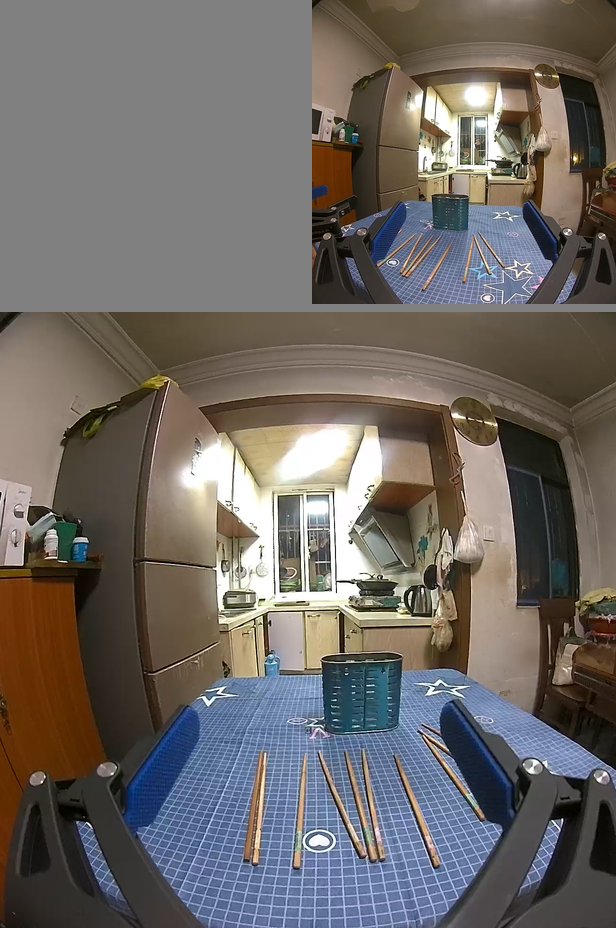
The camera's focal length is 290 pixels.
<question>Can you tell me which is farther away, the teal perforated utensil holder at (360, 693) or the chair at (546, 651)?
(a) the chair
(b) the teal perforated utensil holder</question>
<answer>(a) the chair</answer>
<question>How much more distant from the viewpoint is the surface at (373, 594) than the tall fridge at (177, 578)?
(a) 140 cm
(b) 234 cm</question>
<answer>(a) 140 cm</answer>
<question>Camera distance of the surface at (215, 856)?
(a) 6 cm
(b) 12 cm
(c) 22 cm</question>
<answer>(c) 22 cm</answer>
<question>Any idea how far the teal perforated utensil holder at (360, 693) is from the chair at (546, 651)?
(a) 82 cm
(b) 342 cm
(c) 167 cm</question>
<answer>(c) 167 cm</answer>
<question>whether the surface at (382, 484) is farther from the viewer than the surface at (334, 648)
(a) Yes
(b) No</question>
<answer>(b) No</answer>
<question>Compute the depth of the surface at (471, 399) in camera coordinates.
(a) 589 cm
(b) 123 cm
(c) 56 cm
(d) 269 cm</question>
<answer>(b) 123 cm</answer>
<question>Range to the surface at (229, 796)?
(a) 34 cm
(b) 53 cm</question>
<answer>(a) 34 cm</answer>
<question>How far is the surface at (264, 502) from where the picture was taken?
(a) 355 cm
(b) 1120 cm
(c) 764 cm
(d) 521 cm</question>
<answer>(a) 355 cm</answer>
